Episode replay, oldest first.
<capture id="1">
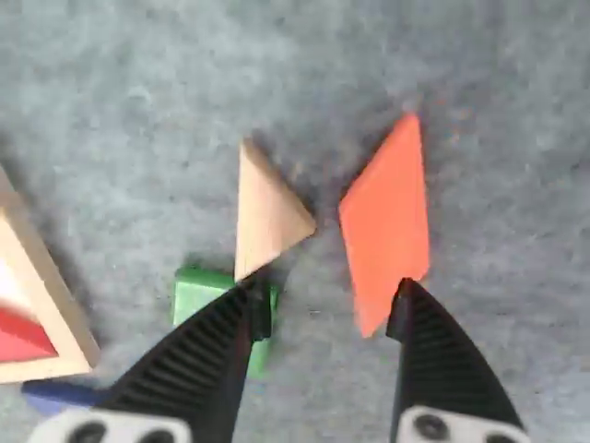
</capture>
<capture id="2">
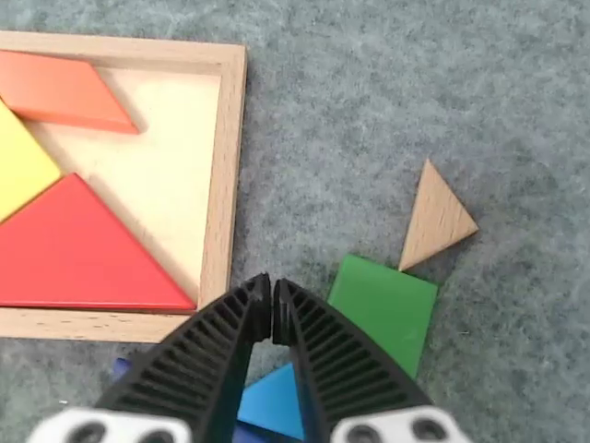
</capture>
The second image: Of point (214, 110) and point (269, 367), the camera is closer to point (269, 367).
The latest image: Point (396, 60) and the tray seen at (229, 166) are 9.1 cm apart.
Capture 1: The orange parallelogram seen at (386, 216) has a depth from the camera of 12.9 cm.
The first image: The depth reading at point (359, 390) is 16.7 cm.
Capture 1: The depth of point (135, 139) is 13.0 cm.
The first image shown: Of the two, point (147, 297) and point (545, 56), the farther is point (147, 297).
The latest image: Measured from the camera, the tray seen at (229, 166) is 16.2 cm away.
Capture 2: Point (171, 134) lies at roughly 17.2 cm from the camera.
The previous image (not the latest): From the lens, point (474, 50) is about 11.2 cm away.
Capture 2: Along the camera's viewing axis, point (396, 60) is 18.7 cm out.
